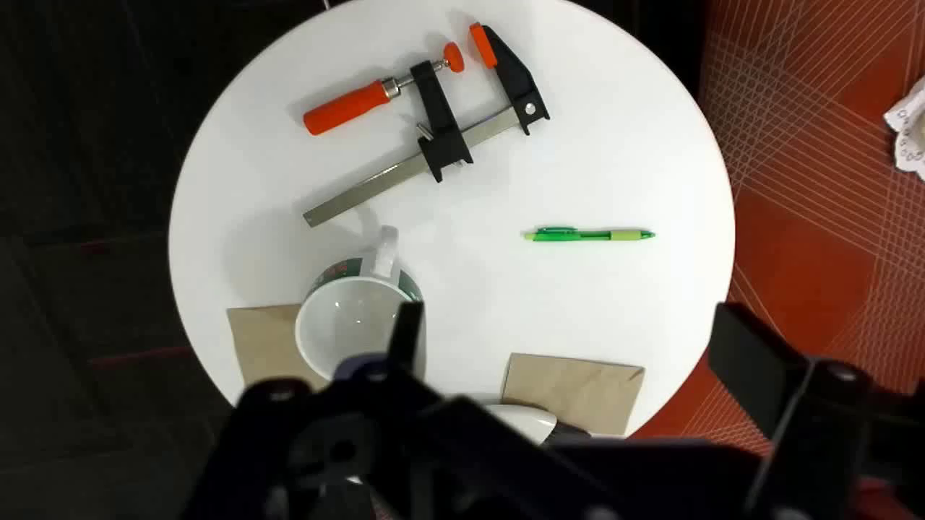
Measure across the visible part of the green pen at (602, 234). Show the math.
True size ~ 13.7 cm
Edges: (524, 234), (654, 234)
Size in the image = 654 - 524 = 130 px
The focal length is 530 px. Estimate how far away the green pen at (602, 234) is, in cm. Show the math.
Distance from the camera = focal length * true size / size in the image = 530 * 13.7 / 130 = 55.9 cm
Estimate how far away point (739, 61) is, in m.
0.77
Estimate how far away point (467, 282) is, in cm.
57.5
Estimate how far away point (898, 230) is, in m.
0.88
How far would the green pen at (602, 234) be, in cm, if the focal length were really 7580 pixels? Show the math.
Distance from the camera = focal length * true size / size in the image = 7580 * 13.7 / 130 = 798.8 cm
